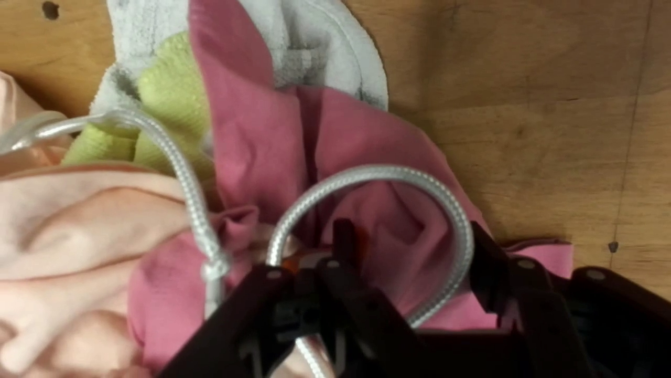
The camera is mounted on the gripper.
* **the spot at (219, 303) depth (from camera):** 14.8 cm
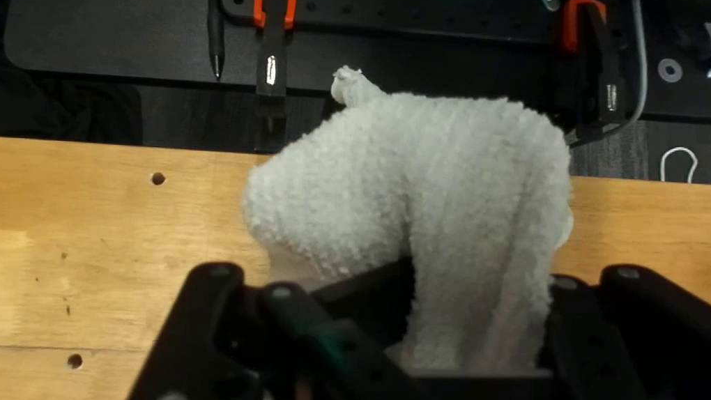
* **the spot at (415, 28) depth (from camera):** 36.8 cm
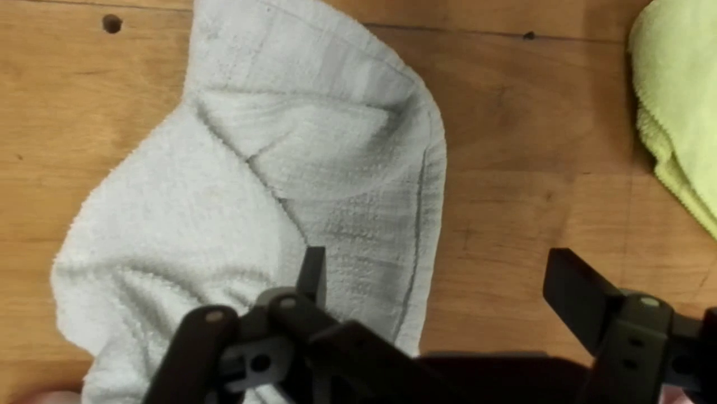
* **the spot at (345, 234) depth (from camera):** 23.0 cm
